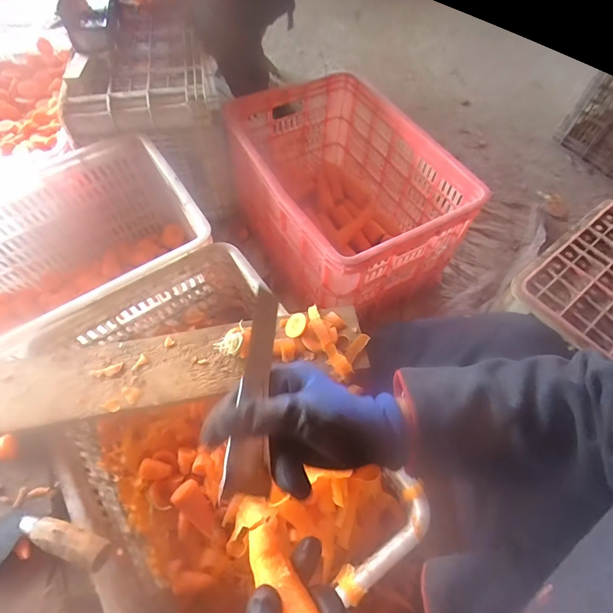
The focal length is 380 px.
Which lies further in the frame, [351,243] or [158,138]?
[351,243]

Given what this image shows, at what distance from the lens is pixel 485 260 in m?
1.00

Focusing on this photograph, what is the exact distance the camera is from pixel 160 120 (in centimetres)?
77.7

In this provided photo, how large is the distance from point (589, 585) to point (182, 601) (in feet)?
1.73

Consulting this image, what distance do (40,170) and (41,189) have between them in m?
0.04

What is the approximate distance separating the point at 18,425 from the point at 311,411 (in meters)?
0.42

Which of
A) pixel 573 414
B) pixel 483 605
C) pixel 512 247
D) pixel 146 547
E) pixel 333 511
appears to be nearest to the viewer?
pixel 573 414

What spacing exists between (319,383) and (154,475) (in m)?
0.39

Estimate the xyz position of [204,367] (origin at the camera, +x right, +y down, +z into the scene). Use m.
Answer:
(-0.139, 0.083, 0.521)

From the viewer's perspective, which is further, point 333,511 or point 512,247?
point 512,247

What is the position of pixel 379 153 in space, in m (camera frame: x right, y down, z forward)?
(0.180, -0.376, 0.945)

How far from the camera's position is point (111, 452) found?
591mm

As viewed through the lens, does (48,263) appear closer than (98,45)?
No

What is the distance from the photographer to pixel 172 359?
525 mm

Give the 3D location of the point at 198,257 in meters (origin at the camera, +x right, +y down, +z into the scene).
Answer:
(-0.179, -0.081, 0.632)

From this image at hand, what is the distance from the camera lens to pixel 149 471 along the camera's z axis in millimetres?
561

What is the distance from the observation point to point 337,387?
0.31 meters

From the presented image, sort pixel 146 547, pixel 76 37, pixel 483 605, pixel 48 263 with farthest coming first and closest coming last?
1. pixel 48 263
2. pixel 76 37
3. pixel 146 547
4. pixel 483 605

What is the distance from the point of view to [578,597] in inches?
7.95

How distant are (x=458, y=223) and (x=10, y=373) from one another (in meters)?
0.76

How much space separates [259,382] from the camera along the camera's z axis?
0.31m

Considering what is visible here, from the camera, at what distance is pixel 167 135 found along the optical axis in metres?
0.80

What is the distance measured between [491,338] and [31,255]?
930mm
